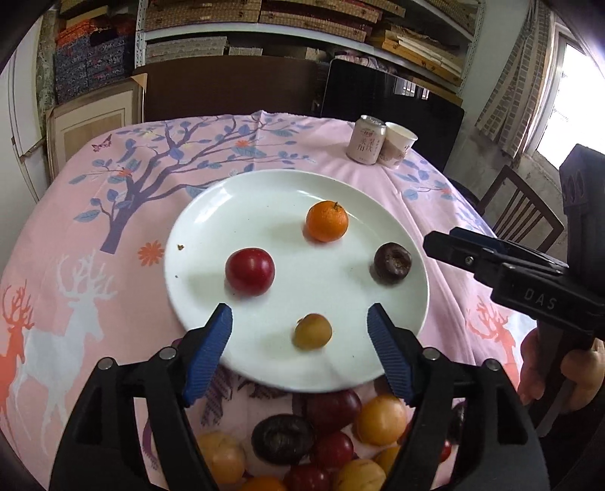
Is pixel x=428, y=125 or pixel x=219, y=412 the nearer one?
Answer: pixel x=219, y=412
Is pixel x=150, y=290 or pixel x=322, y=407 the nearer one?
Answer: pixel x=322, y=407
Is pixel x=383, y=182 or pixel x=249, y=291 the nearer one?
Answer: pixel x=249, y=291
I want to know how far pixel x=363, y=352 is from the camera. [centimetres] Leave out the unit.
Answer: 17.8
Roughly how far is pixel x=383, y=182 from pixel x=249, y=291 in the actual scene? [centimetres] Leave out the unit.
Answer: 33.0
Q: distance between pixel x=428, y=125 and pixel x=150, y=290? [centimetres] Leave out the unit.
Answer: 152.0
